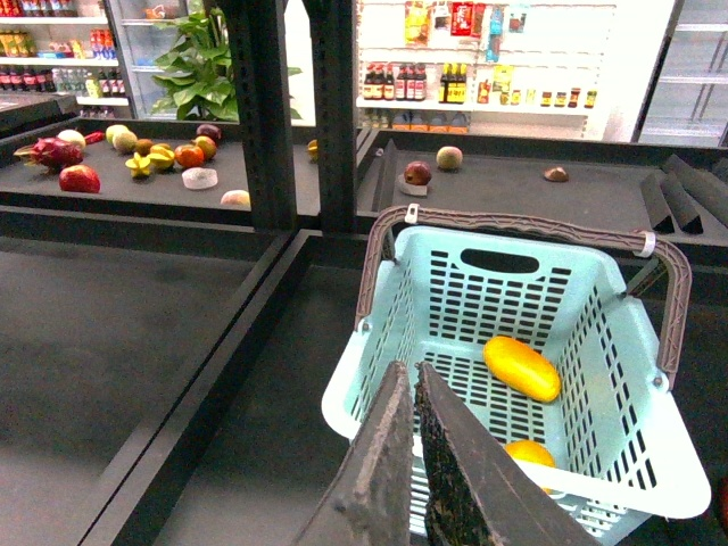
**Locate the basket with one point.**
<393, 307>

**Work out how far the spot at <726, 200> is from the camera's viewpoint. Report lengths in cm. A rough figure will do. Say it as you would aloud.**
one hundred nineteen centimetres

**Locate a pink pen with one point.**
no pink pen visible

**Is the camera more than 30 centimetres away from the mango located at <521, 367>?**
yes

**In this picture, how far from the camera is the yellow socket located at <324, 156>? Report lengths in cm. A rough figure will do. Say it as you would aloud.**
not visible

